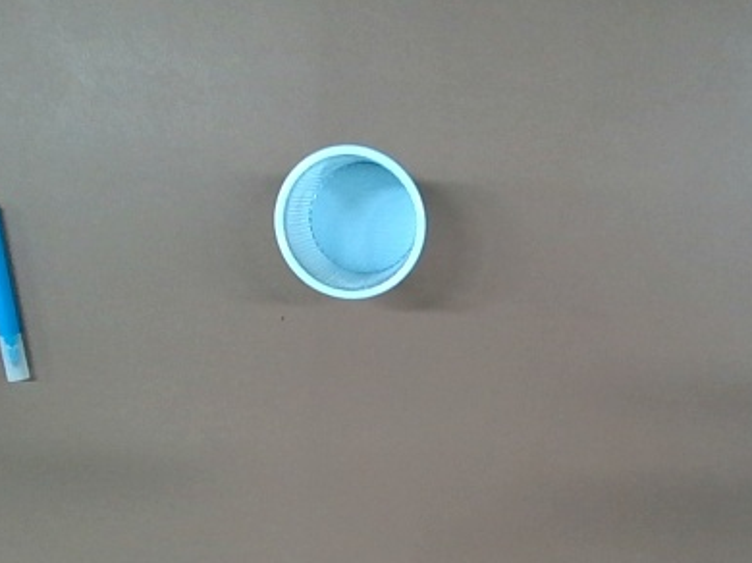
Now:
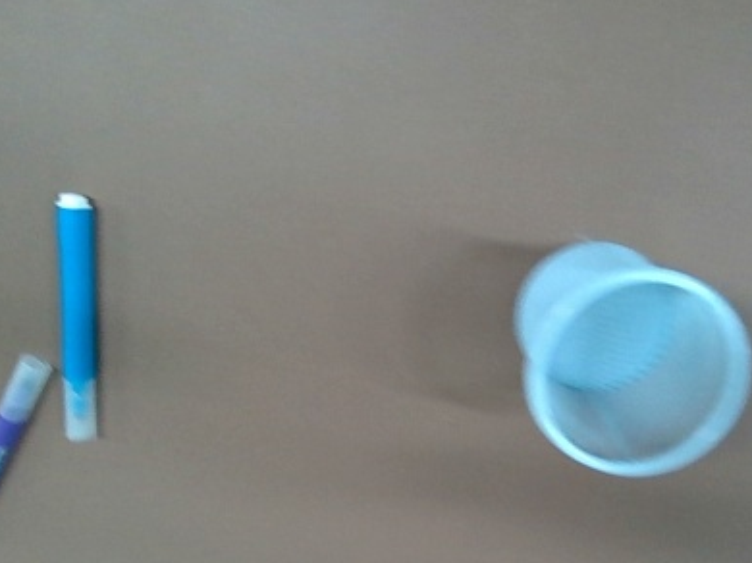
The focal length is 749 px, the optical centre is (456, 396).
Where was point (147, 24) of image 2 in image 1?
[10, 72]
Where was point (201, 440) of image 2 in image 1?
[105, 367]
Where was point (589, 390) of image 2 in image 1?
[372, 271]
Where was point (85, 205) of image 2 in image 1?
out of view
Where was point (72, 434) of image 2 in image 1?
[12, 378]
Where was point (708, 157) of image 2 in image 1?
[411, 83]
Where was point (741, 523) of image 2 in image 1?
[521, 358]
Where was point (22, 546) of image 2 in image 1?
out of view
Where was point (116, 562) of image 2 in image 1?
[63, 477]
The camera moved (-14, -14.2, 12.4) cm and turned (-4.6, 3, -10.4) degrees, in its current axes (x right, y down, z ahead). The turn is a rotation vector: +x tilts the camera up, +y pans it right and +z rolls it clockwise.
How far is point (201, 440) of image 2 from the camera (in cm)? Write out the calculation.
Match in image 1: (105, 367)
Lens distortion: small
Corrected for the turn = (105, 367) rotated by (4.6, -3, 10.4) degrees = (69, 236)
Parallax in y = 236 − 440 = -204 px
Pixels from centre = 236 − 396 = -160 px
Depth = (focal length × move down − pixels from centre × move ahead) / parallax = (749 × (-14.2) − (-160) × 12.4) / (-204) = (-10635.8 − (-1984)) / (-204) = -8651.8 / (-204) = 42.4 cm
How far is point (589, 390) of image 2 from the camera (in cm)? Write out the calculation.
Match in image 1: (372, 271)
Lens distortion: small
Corrected for the turn = (372, 271) rotated by (4.6, -3, 10.4) degrees = (361, 190)
Parallax in x = 361 − 589 = -228 px
Pixels from centre = 361 − 456 = -95 px
Depth = (focal length × move right − pixels from centre × move ahead) / parallax = (749 × (-14) − (-95) × 12.4) / (-228) = (-10486 − (-1178)) / (-228) = -9308 / (-228) = 40.8 cm
